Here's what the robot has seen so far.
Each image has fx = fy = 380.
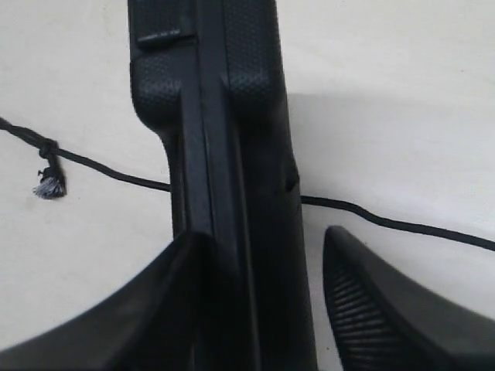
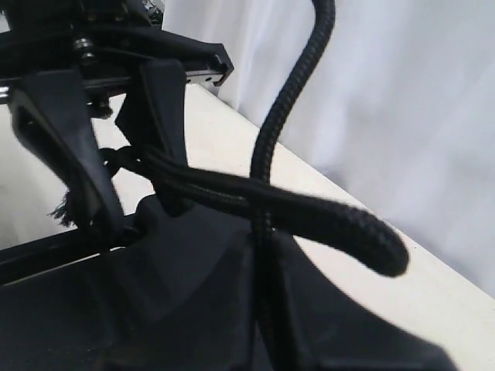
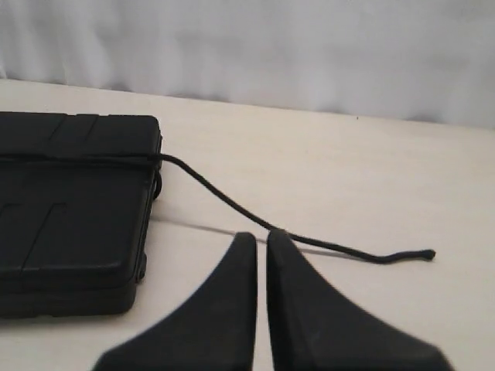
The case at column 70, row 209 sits 333 millimetres from the camera.
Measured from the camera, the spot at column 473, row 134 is 684 millimetres away.
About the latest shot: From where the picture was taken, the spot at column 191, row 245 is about 390 millimetres away.
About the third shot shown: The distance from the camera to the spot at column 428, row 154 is 603 millimetres.
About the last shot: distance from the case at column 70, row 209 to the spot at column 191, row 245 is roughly 121 millimetres
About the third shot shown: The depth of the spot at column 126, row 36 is 694 millimetres.
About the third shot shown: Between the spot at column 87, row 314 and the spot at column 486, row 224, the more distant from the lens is the spot at column 486, row 224.
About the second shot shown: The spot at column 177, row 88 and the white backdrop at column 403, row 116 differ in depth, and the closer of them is the spot at column 177, row 88.
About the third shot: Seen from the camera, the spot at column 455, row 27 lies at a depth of 620 millimetres.
